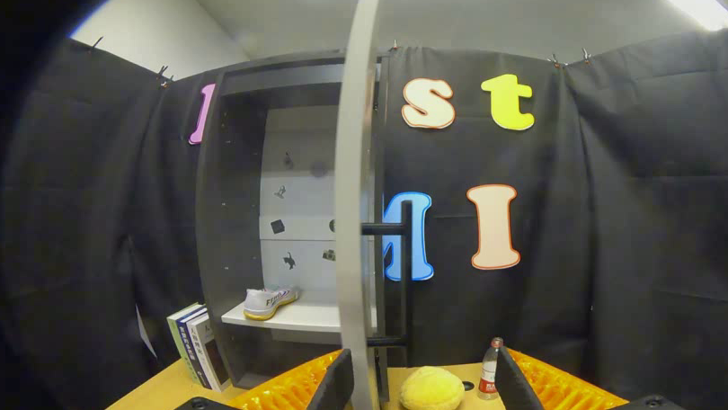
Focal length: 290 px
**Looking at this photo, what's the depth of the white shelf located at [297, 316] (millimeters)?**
About 570 millimeters.

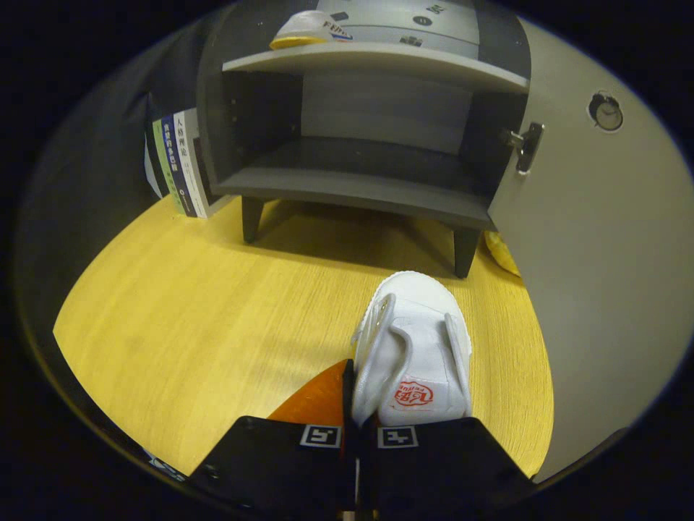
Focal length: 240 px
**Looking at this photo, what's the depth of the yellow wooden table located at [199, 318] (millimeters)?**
About 245 millimeters.

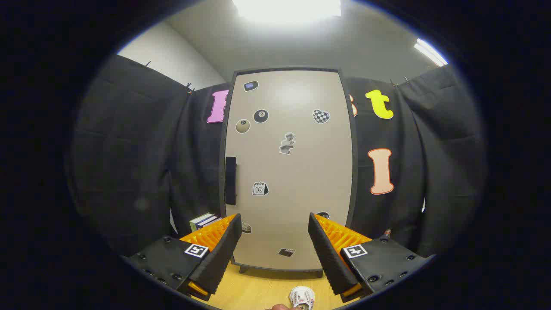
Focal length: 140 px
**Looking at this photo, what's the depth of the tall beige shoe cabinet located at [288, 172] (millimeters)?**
About 368 millimeters.

